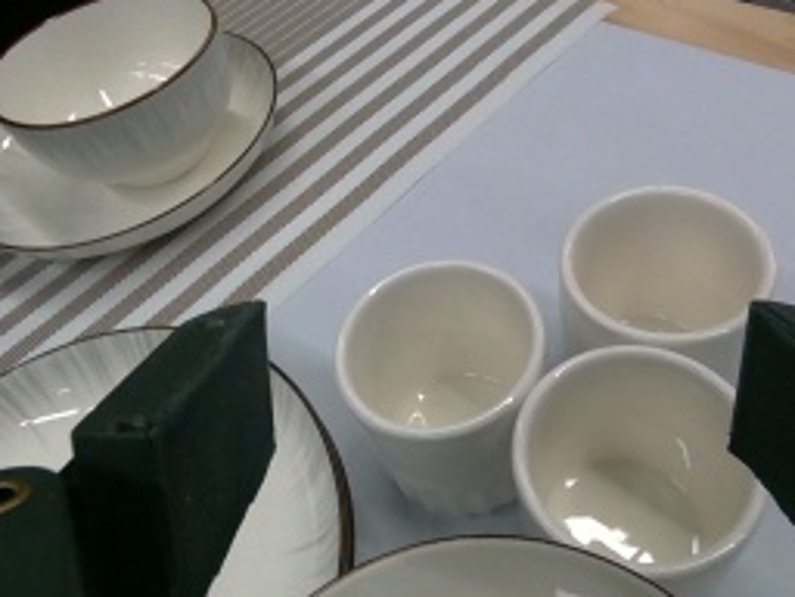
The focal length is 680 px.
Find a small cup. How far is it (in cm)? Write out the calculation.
Pixel: (439, 346)
Edge pixels: (439, 262), (439, 511)
Span in pixels = 511 - 262 = 249 px
True span ≈ 8.2 cm
Distance = focal length · true span / span in pixels = 680 · 8.2 / 249 = 22.4 cm
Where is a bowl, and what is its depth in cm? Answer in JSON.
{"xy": [110, 85], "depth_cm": 37.1}
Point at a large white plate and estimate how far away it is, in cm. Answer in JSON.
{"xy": [7, 427], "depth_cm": 25.6}
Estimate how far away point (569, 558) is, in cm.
14.6
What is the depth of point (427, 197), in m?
0.336
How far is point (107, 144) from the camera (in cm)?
30.7
